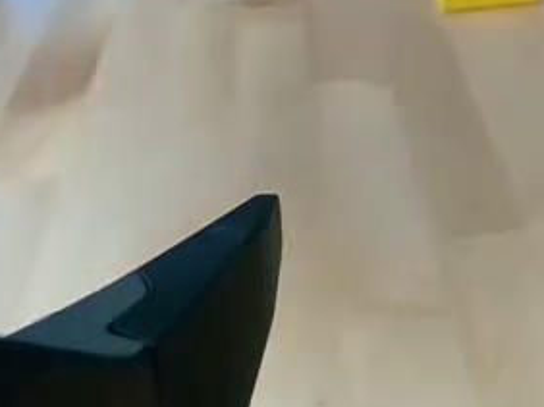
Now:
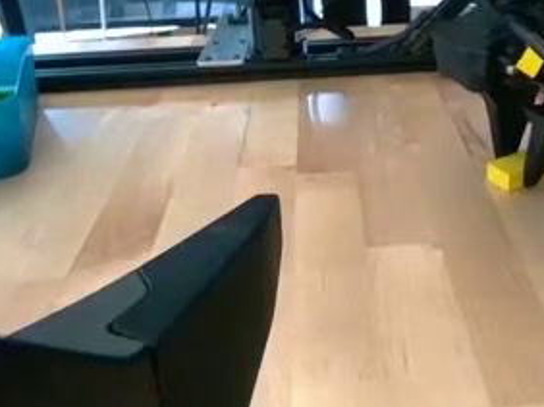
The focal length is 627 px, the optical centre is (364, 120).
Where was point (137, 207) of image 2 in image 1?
[71, 49]
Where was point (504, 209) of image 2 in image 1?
[459, 41]
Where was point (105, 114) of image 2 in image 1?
out of view
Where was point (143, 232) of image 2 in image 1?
[78, 76]
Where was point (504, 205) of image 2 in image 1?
[460, 37]
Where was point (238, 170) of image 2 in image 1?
[179, 6]
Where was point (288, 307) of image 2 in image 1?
[232, 149]
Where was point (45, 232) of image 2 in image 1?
out of view
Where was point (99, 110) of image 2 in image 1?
out of view
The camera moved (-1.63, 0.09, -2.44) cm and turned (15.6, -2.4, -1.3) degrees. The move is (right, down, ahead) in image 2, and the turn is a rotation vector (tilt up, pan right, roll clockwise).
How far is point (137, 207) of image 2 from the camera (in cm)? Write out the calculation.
In image 1: (71, 49)
Lens distortion: small
Corrected for the turn = (71, 49) rotated by (-15.6, 2.4, 1.3) degrees = (101, 214)
Disparity in x = 101 − 137 = -36 px
Pixels from centre = 101 − 364 = -263 px
Depth = (focal length × move right − pixels from centre × move ahead) ÷ disparity = (627 × (-1.63) − (-263) × (-2.44)) ÷ (-36) = (-1022.01 − 641.72) ÷ (-36) = -1663.73 ÷ (-36) = 46.2 cm
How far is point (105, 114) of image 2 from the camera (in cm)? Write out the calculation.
In image 1: out of view, so can't triangulate
Depth by eye ≈ 60.0 cm
